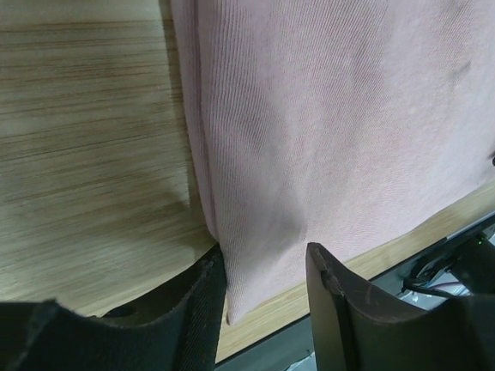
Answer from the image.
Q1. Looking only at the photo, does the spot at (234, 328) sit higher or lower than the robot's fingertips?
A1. Lower.

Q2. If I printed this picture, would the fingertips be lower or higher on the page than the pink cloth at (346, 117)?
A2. Lower.

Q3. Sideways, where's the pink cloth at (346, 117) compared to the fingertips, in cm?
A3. Right: 2.9cm.

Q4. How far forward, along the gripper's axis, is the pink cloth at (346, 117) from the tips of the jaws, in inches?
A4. 0.8in.

